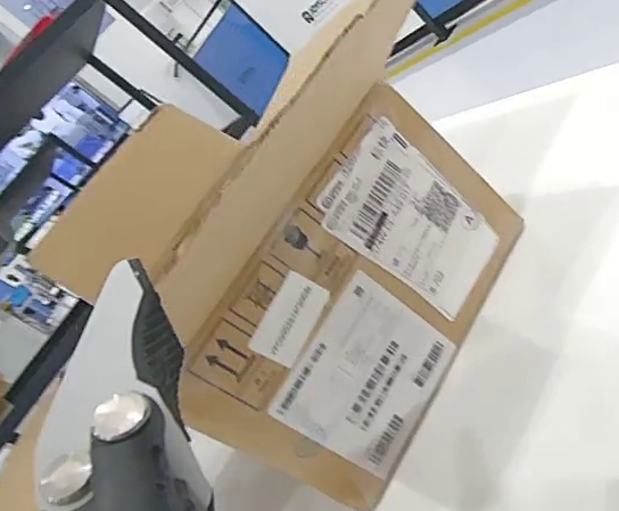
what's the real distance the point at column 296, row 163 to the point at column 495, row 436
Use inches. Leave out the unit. 7.3
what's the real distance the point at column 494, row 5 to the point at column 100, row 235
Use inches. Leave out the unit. 112.5
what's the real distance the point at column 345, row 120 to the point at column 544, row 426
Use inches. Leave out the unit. 7.9
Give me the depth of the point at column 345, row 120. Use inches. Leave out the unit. 12.7
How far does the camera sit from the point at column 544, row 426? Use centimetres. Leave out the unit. 28.0
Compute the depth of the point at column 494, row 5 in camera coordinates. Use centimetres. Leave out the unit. 283.3
